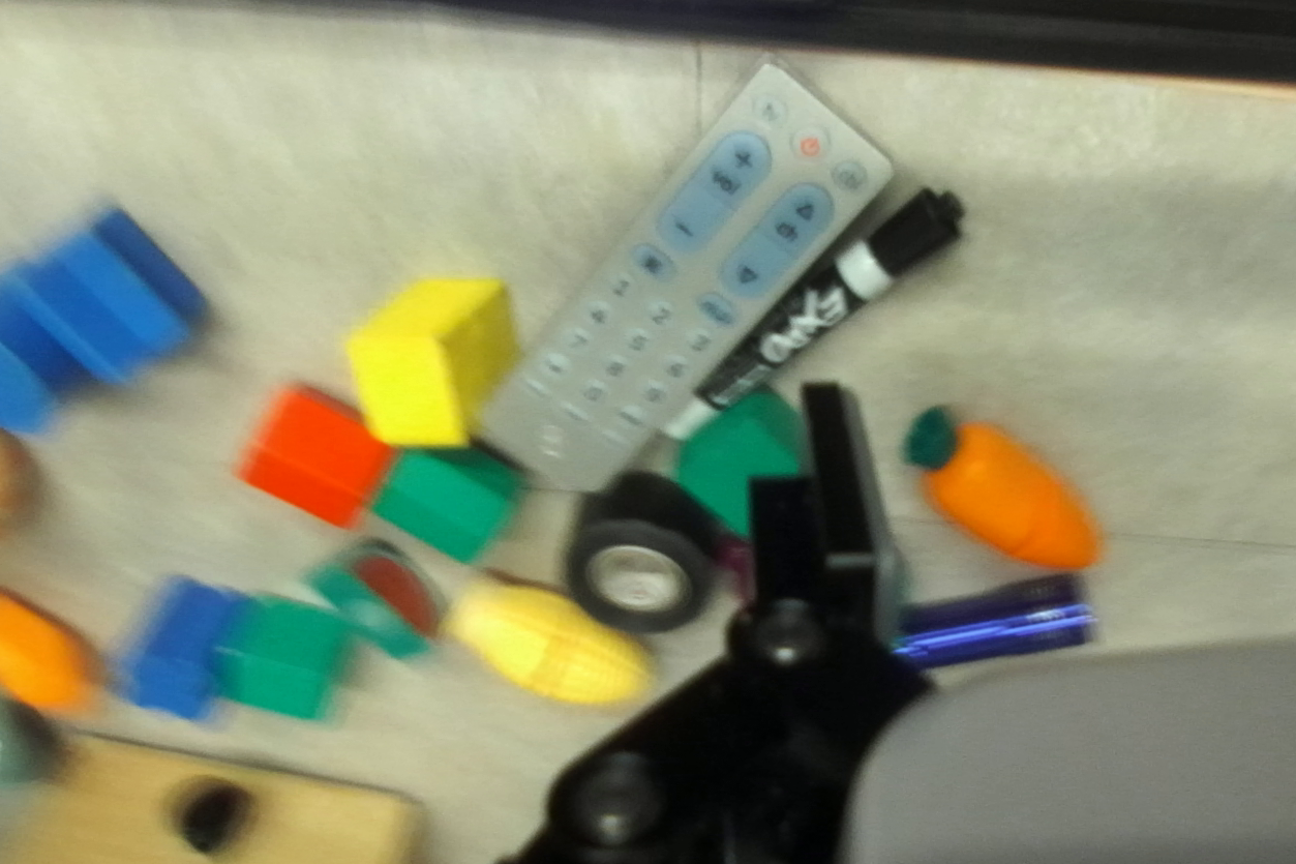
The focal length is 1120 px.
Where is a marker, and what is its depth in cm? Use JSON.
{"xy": [920, 230], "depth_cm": 32.4}
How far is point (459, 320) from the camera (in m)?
0.34
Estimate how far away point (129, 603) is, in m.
0.48
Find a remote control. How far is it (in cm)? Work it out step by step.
Position in the image: (782, 172)
Edge pixels: (618, 243), (736, 342)
Apparent size = sqrt((736 - 618)^2 + (342 - 243)^2) = 154 px
Real size ≈ 4.7 cm
Distance = focal length * real size / apparent size = 1120 * 4.7 / 154 = 34.2 cm
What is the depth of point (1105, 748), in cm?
7.5
